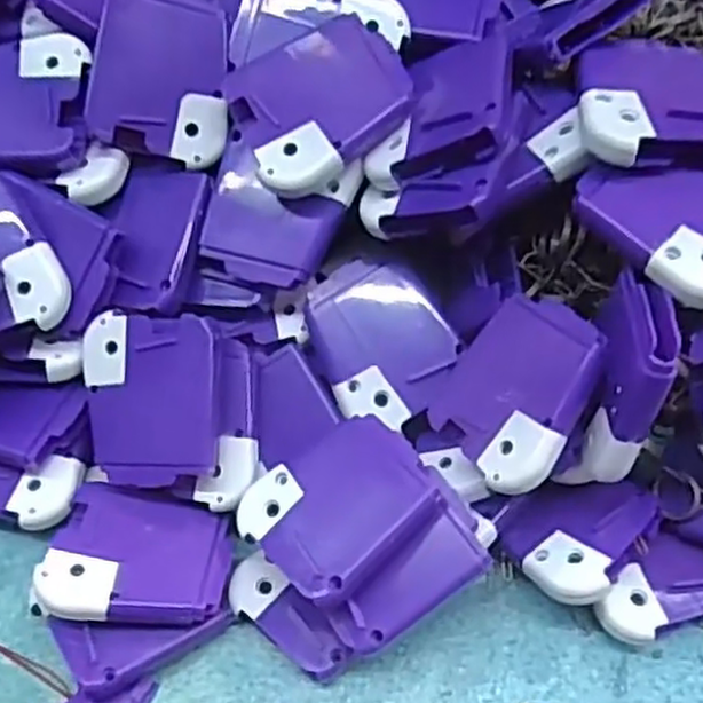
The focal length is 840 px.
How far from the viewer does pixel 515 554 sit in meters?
0.301

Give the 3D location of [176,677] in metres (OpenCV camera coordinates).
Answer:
(-0.062, 0.116, 0.294)

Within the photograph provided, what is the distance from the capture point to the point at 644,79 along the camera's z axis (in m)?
0.290

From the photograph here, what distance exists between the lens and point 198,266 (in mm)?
321

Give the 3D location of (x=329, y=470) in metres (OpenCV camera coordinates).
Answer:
(-0.008, 0.042, 0.294)

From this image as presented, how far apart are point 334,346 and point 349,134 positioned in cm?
7.5

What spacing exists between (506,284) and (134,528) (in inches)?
6.37

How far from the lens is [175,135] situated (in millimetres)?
320

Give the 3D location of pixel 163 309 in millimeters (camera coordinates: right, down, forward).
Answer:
(-70, -15, 312)

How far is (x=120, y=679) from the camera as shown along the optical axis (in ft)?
0.911

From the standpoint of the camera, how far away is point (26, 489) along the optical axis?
305 millimetres

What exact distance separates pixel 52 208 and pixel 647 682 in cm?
27.5

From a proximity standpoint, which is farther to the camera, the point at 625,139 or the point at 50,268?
the point at 50,268

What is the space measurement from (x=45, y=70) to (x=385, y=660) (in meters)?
0.252

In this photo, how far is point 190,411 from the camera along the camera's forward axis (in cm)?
29.6

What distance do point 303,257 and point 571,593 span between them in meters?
0.153

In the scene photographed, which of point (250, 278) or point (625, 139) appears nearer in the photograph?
point (625, 139)

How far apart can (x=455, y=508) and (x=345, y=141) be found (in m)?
0.133

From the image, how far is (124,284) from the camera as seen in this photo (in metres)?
0.315

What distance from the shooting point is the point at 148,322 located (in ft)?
0.998
